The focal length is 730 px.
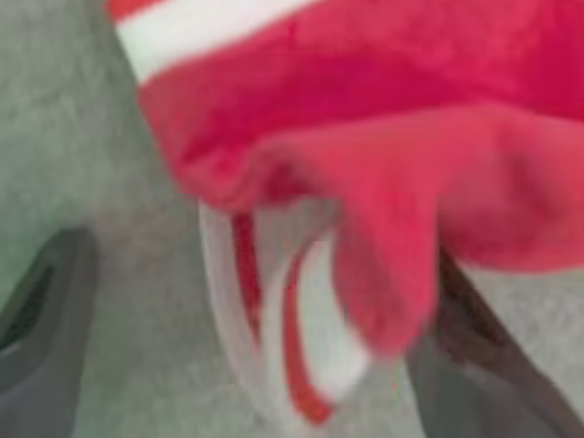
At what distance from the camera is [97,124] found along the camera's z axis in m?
0.116

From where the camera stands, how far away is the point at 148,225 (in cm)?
12.1

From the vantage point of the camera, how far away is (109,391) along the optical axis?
12.0 cm

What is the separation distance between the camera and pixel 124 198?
11.9cm

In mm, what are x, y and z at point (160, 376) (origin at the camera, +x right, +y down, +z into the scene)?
(-22, 26, 124)

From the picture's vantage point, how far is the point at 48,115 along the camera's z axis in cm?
11.3

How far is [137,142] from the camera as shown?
11.9 centimetres

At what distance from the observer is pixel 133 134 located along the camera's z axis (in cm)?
11.9

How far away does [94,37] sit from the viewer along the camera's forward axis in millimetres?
115

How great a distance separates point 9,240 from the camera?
11.3cm
